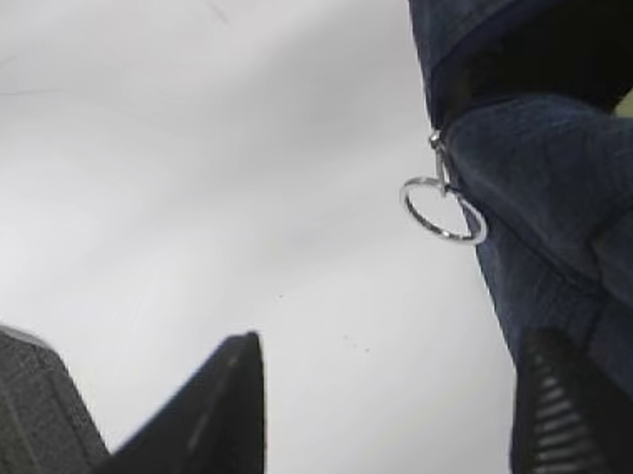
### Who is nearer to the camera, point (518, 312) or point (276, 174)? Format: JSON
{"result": "point (518, 312)"}

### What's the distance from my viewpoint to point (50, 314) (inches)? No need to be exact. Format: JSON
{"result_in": 15}

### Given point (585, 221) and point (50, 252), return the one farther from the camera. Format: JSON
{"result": "point (50, 252)"}

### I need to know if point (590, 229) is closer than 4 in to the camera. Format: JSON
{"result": false}

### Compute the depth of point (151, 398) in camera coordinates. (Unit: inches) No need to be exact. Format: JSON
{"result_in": 14}

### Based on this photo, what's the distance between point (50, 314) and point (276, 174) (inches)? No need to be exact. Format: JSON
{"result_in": 5}

